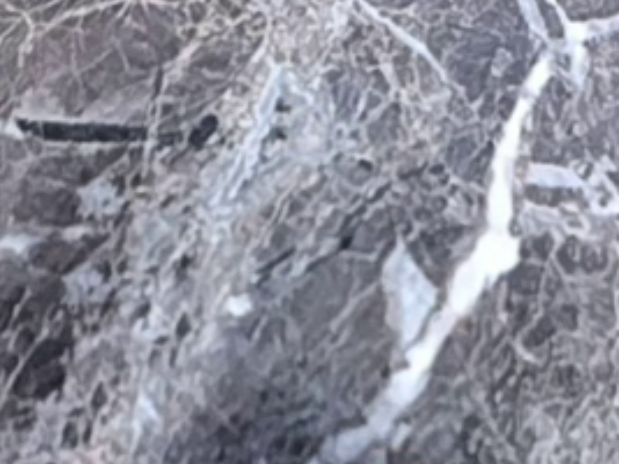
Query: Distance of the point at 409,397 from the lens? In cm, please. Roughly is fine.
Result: 11 cm
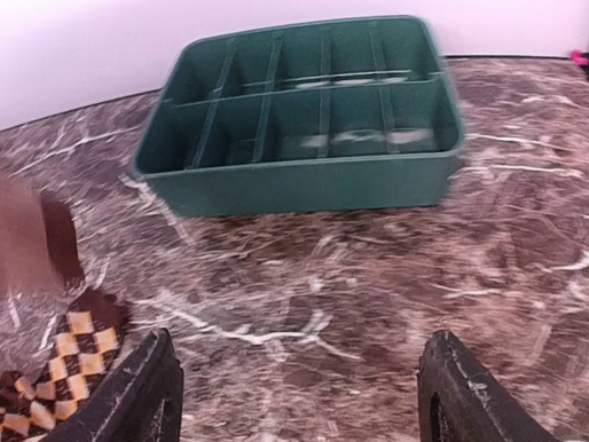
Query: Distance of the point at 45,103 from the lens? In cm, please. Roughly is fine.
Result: 61 cm
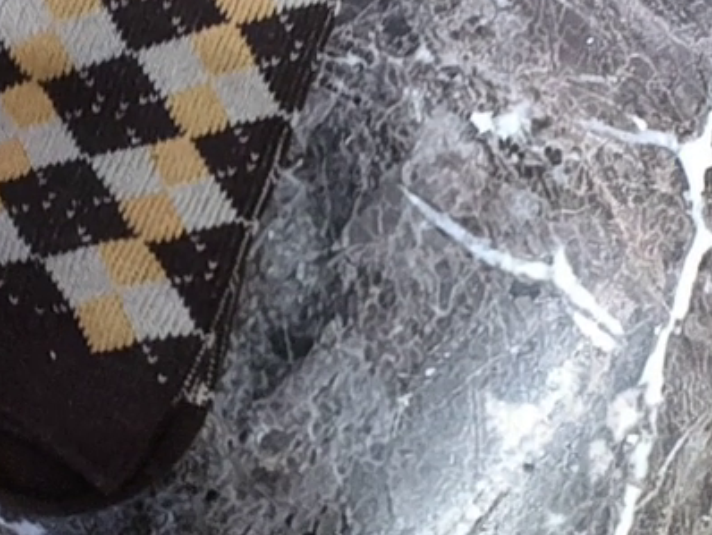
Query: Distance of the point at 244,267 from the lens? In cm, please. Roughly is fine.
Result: 14 cm
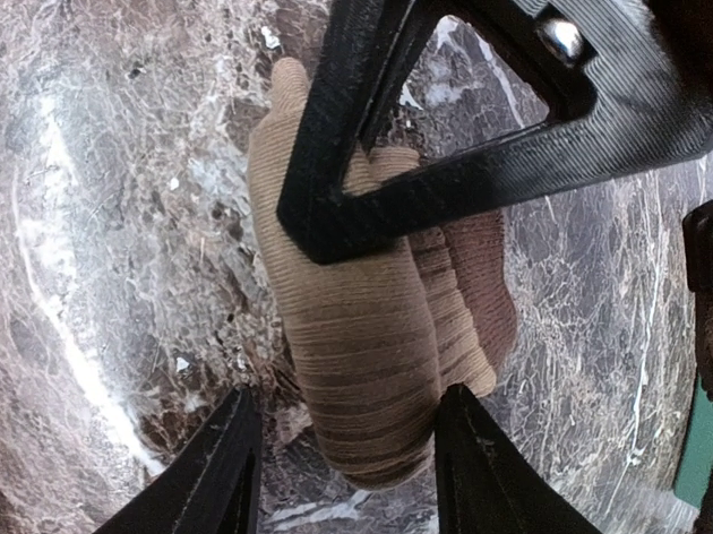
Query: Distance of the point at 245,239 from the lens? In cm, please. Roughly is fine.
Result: 10 cm
